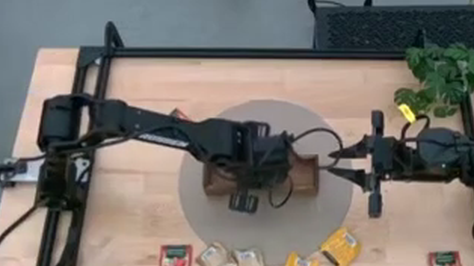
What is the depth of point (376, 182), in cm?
79.9
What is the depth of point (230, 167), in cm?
81.2
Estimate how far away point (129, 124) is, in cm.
70.7
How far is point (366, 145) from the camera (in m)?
0.808
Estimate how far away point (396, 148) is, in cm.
74.1
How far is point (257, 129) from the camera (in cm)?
97.1
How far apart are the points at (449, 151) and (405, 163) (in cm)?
9.1
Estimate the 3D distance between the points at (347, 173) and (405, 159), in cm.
9.6
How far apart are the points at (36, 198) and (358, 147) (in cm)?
63.4
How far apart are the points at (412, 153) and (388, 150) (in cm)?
7.0
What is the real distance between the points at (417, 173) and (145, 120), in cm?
43.8
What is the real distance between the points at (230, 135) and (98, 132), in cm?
21.0
